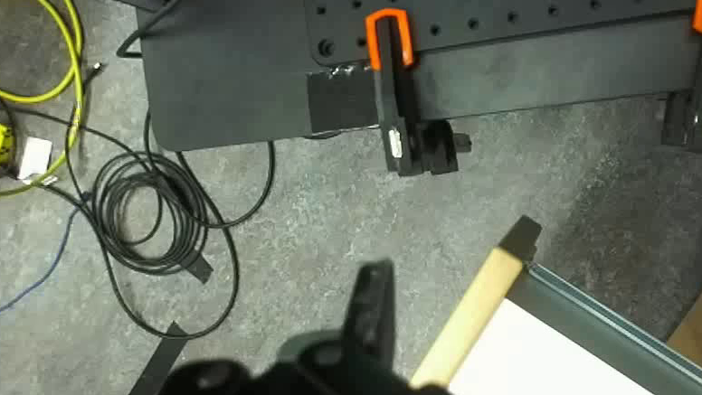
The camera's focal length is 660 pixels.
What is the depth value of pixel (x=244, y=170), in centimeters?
Approximately 134.8 cm.
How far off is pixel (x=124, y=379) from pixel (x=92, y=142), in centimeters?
About 50.8 cm, straight-line.
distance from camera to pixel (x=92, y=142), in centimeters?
146.8 cm or so.
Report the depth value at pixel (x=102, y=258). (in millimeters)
Estimated at 1487 mm.
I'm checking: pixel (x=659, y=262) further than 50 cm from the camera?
Yes.
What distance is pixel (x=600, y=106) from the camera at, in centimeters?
I'd say 109.5 cm.
